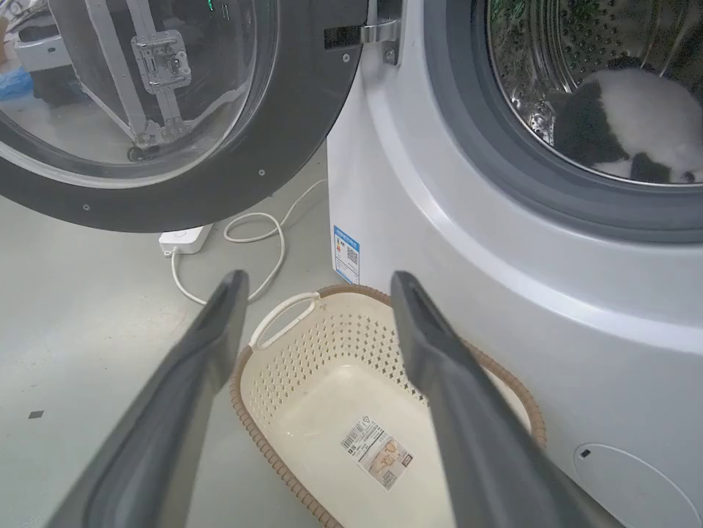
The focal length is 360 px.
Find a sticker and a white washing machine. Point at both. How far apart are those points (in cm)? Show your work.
Sticker: at (378, 452), depth ~ 46.8 cm
White washing machine: at (595, 272), depth ~ 29.8 cm
Gap across the image ~ 28.6 cm
Depth gap = 46.8 - 29.8 = 17.0 cm
Distance = sqrt(gap across the image**2 + depth gap**2) = sqrt(28.6**2 + 17.0**2) = 33.3 cm
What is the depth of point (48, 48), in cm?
29.0
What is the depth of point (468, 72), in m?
0.346
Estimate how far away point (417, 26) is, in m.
0.343
